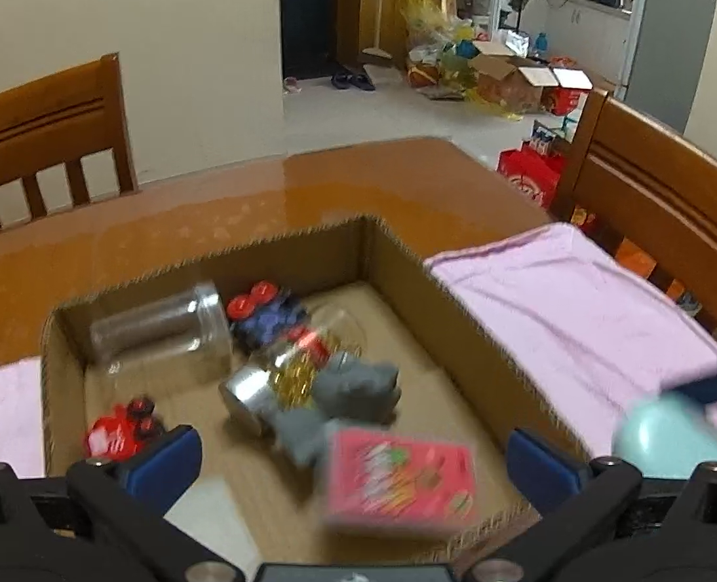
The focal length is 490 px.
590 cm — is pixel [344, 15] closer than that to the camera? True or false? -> True
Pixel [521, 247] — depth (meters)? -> Approx. 0.465 m
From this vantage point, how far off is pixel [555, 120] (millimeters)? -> Approx. 2945 mm
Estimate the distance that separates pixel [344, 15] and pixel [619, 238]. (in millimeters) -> Approx. 3561 mm
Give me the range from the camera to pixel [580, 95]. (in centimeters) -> Approx. 300.3 cm
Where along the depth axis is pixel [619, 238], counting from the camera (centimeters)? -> Approx. 56.7 cm
